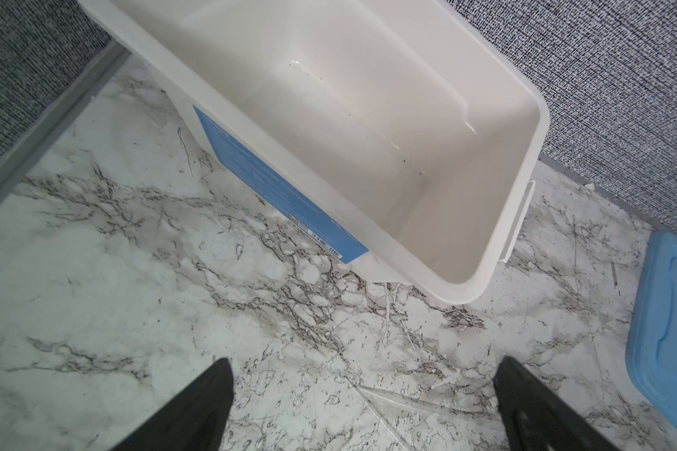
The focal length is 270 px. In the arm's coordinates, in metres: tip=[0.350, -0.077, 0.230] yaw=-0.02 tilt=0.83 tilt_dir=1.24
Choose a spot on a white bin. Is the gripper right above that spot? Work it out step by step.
White bin: pixel (339, 87)
Spot straight below the gripper: (295, 333)
Gap right in the image ≈ 0.038 m
Gap up in the image ≈ 0.311 m
Image right, in the arm's axes = (cos(yaw), sin(yaw)) = (cos(-0.02), sin(-0.02)) = (1.000, -0.020)
Image up, in the arm's axes = (-sin(yaw), cos(yaw)) = (0.020, 1.000)
Move = gap right × image right + gap up × image up = 0.038 × (1.000, -0.020) + 0.311 × (0.020, 1.000) = (0.044, 0.310) m
New position = tip + move = (0.350, -0.077) + (0.044, 0.310) = (0.394, 0.233) m
Length of the move = √(0.044² + 0.310²) = 0.313 m
Lined up (within 0.02 m)? 0.313 ≥ 0.02, so no
